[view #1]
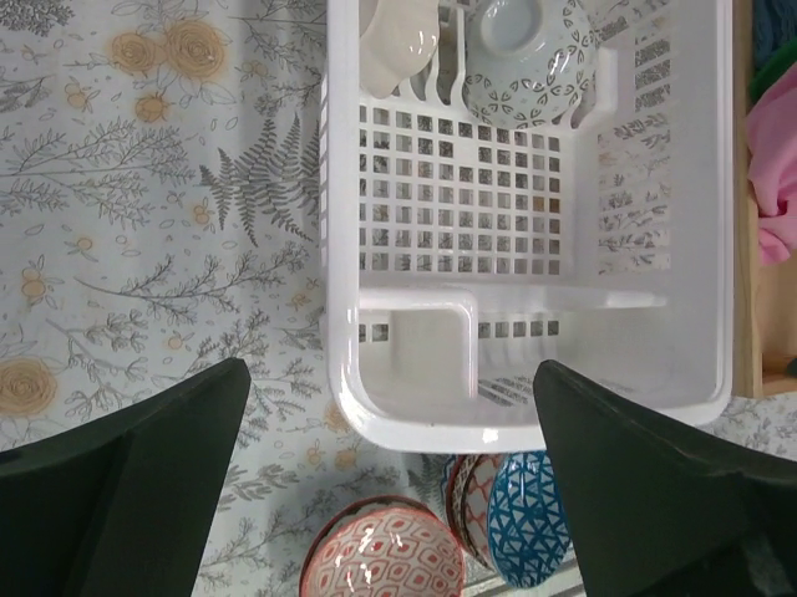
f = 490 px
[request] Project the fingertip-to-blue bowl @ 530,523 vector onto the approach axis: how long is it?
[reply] ~2.1 cm
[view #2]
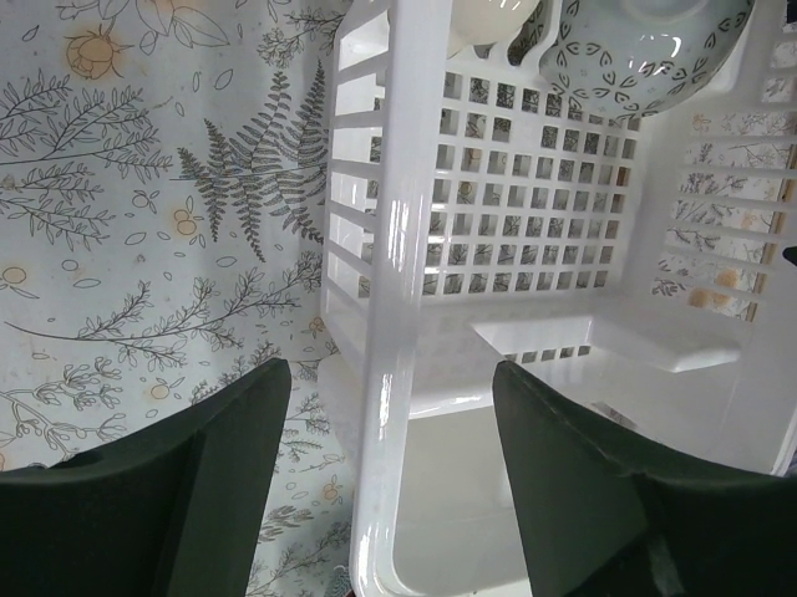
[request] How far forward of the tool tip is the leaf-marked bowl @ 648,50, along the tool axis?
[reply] ~17.4 cm
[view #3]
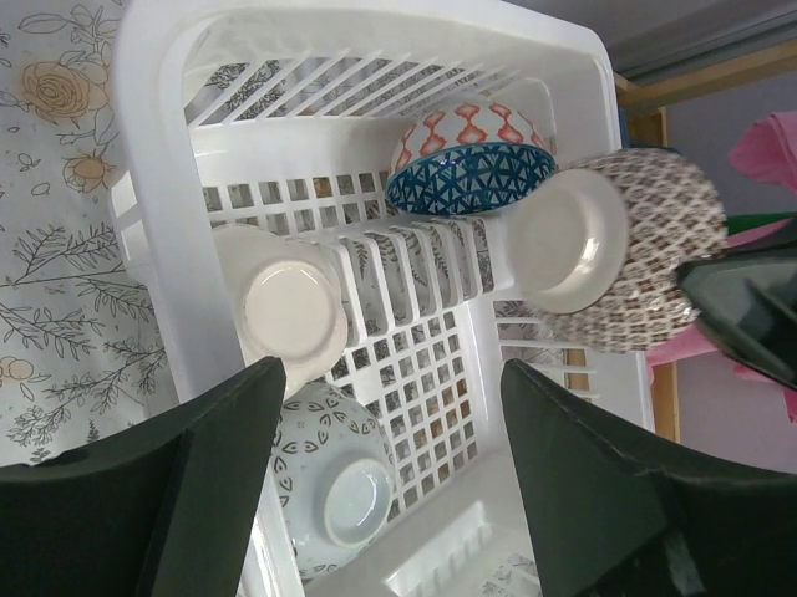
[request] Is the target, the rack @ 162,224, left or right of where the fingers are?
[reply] left
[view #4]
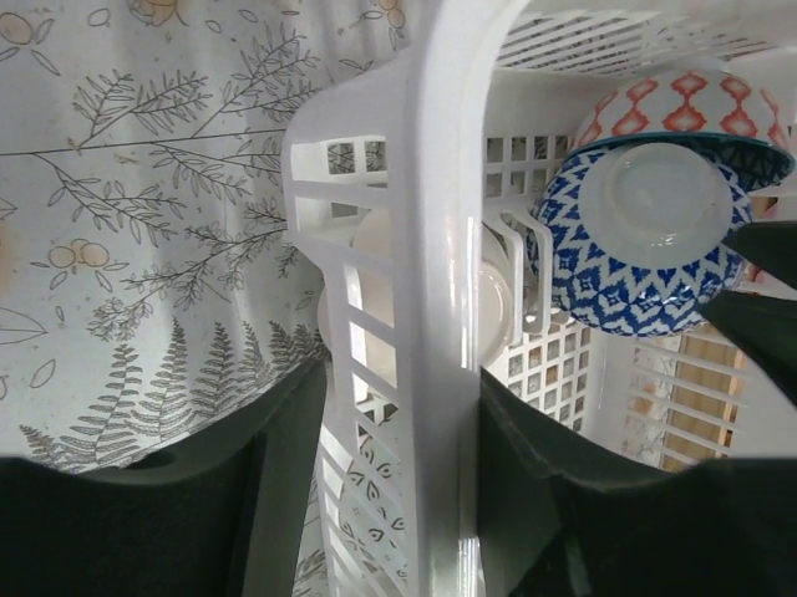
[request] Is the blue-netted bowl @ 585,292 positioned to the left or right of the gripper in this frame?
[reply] right
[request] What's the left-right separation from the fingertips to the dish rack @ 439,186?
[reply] 1.1 cm right
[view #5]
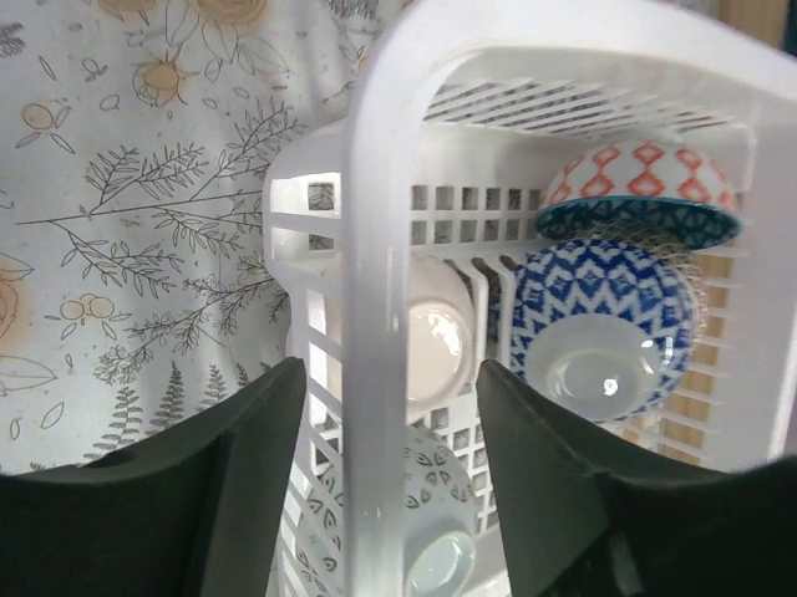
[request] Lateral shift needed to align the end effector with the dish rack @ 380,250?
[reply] 0.1 cm left
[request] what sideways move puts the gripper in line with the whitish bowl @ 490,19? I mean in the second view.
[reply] 4.3 cm right
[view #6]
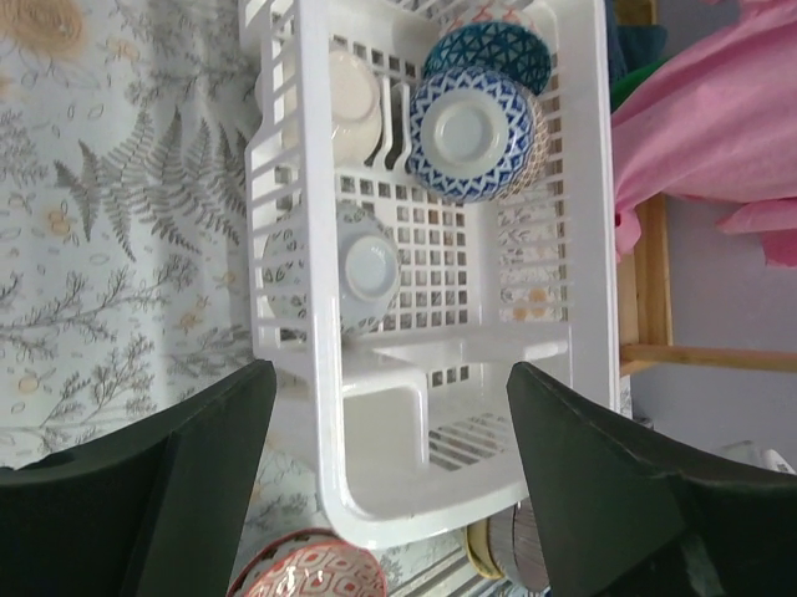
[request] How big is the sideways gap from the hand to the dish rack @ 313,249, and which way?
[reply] 3.8 cm left
